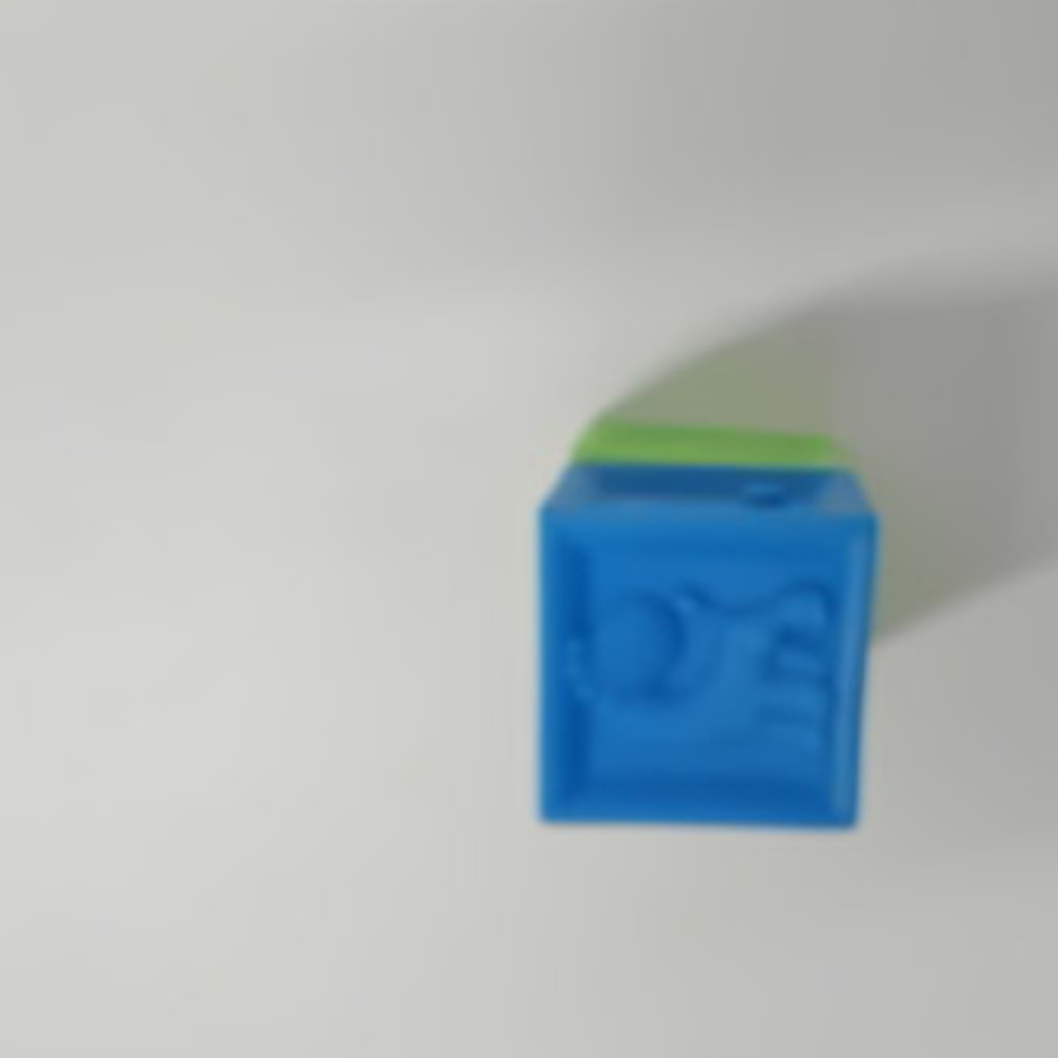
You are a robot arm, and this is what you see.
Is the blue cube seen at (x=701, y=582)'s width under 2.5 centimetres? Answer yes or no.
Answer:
No
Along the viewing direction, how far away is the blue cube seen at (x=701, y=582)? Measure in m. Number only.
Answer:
0.264
